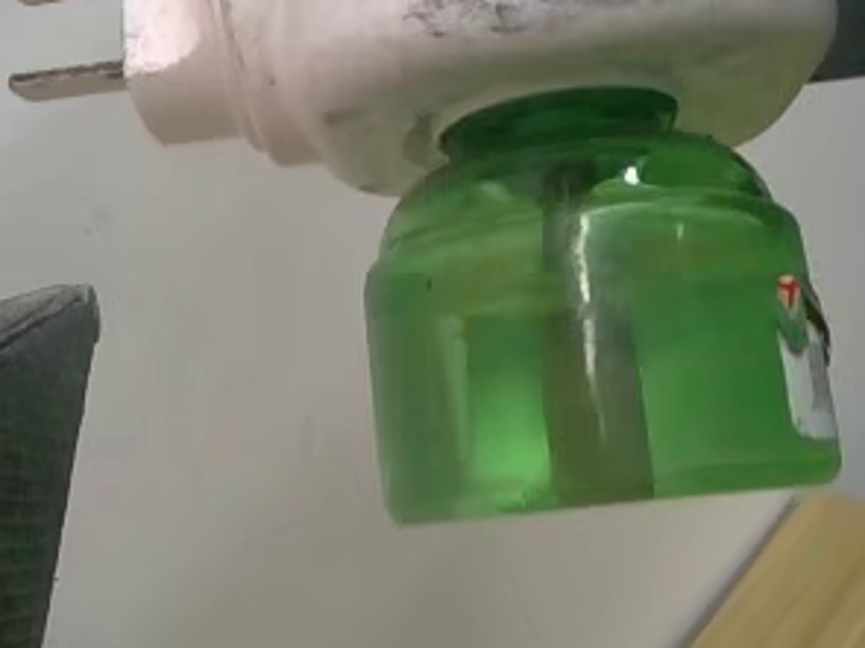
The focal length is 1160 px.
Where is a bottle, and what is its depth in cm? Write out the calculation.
Location: (605, 303)
Endpoints: (368, 321), (806, 280)
Size in the image = sqrt((806 - 368)^2 + (321 - 280)^2) = 440 px
Actual size: about 4.0 cm
Depth = focal length * actual size / size in the image = 1160 * 4.0 / 440 = 10.5 cm
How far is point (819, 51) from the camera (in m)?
0.10
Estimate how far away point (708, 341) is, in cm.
9.9
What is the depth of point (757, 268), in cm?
10.2
